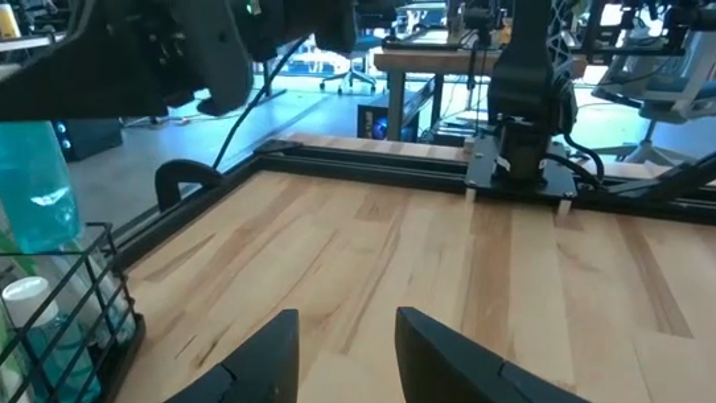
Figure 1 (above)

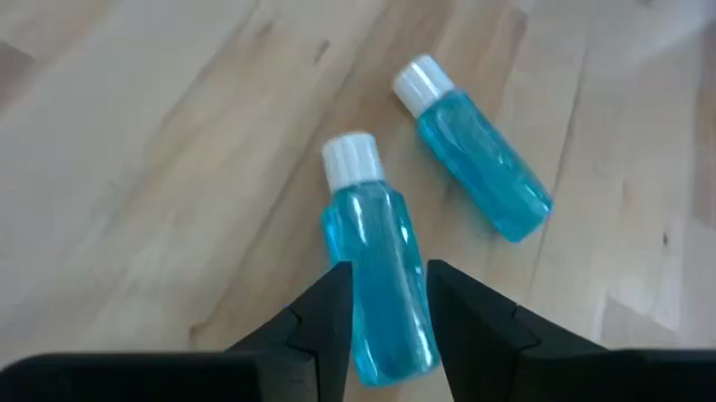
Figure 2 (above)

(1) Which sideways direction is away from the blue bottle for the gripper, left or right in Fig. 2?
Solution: Left
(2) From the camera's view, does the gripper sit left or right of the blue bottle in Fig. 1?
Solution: Right
